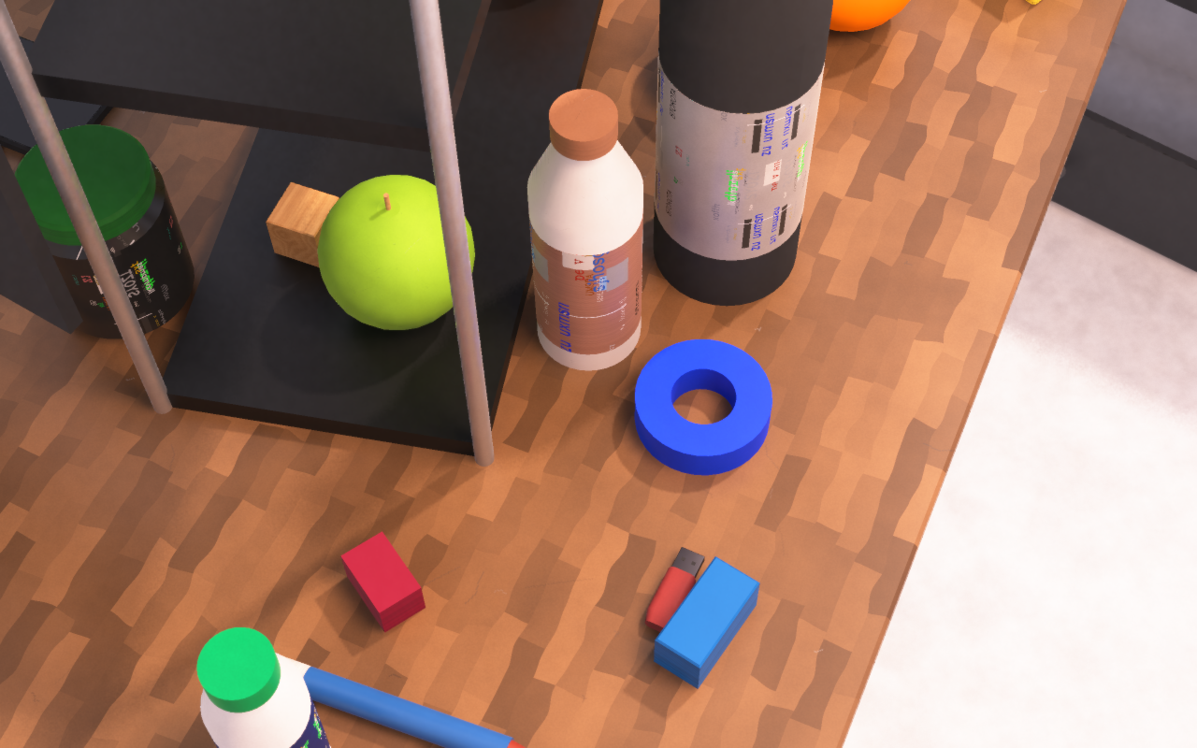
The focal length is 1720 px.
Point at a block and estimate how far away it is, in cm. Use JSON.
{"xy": [706, 622], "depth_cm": 76.8}
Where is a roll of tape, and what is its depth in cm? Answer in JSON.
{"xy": [698, 439], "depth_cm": 82.6}
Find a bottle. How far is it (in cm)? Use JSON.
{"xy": [586, 236], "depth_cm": 77.5}
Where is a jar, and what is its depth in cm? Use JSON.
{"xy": [123, 225], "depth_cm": 81.5}
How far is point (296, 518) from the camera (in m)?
0.827
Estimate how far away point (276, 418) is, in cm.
85.0
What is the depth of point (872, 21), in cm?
96.0
